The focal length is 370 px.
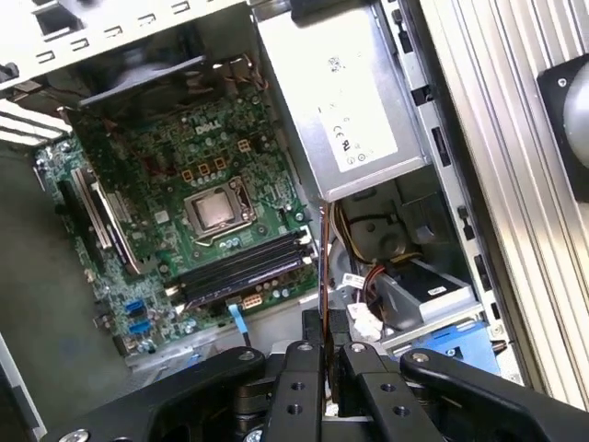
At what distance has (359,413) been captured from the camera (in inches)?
4.02

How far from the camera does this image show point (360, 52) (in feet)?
0.801

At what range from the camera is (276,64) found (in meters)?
0.243

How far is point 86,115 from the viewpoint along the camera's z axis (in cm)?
34.0

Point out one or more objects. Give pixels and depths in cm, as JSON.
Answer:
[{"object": "silver power supply", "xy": [346, 93], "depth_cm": 24.6}, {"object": "square processor socket", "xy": [215, 210], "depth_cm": 38.6}]

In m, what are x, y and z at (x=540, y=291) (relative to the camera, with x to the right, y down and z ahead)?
(0.289, 0.078, 0.424)

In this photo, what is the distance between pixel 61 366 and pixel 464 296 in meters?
0.337

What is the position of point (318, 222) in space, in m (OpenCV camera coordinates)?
(0.026, -0.003, 0.403)

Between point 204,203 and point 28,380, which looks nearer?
point 28,380

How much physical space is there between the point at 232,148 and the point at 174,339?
0.219 m

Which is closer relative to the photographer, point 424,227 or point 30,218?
point 424,227

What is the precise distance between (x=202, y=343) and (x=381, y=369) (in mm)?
352

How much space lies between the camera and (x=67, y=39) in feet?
0.726

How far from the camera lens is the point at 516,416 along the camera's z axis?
0.082 meters

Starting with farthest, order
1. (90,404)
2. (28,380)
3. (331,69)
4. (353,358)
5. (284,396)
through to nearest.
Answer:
(90,404)
(28,380)
(331,69)
(353,358)
(284,396)

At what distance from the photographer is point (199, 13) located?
0.224 meters

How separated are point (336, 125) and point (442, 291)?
0.144 meters

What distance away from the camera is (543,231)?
418 mm
